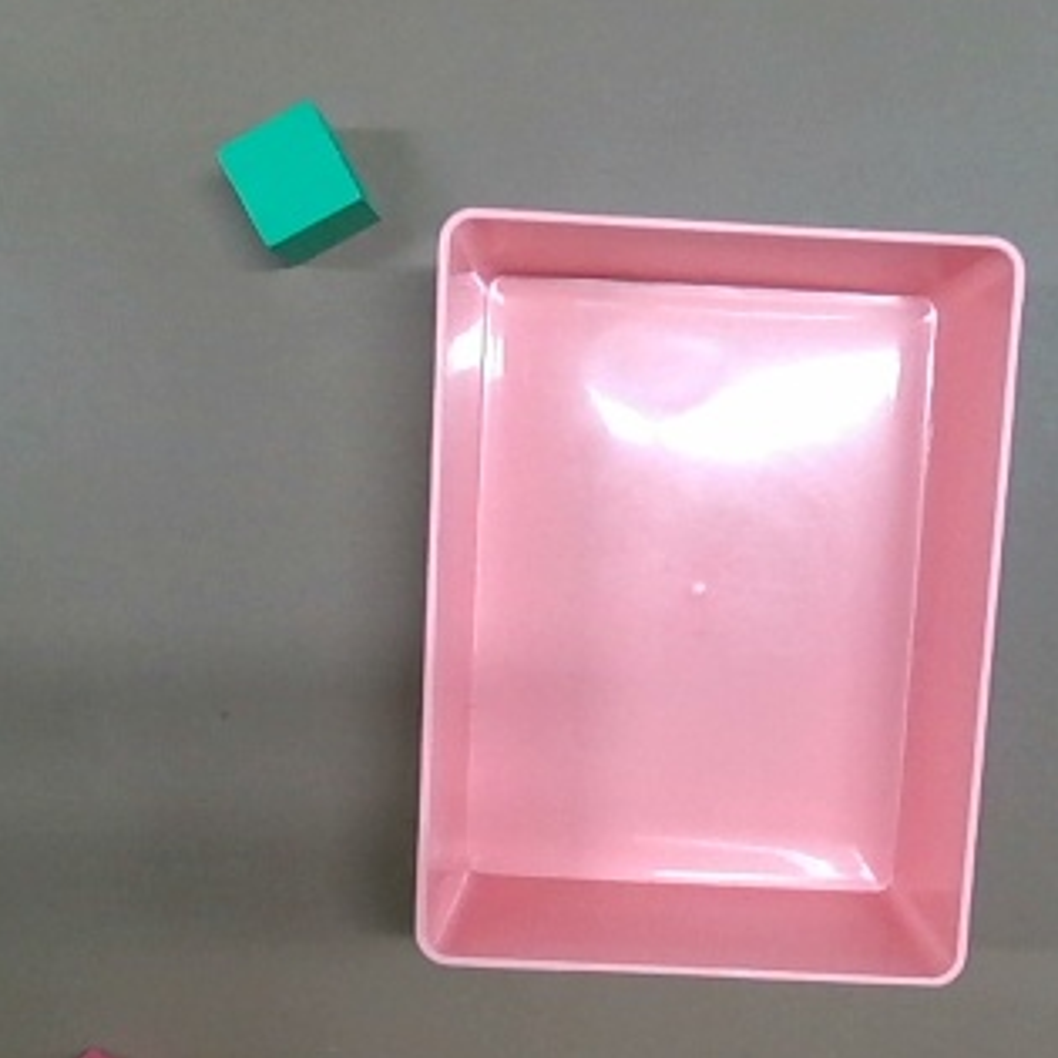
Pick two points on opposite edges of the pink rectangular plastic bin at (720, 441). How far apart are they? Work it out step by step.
True size ≈ 32.5 cm
Edges: (691, 971), (734, 226)
Apparent size = √((734 − 691)² + (971 − 226)²) = 746 px
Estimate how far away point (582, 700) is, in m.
0.654
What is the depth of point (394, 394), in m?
0.636
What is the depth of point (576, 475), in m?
0.640
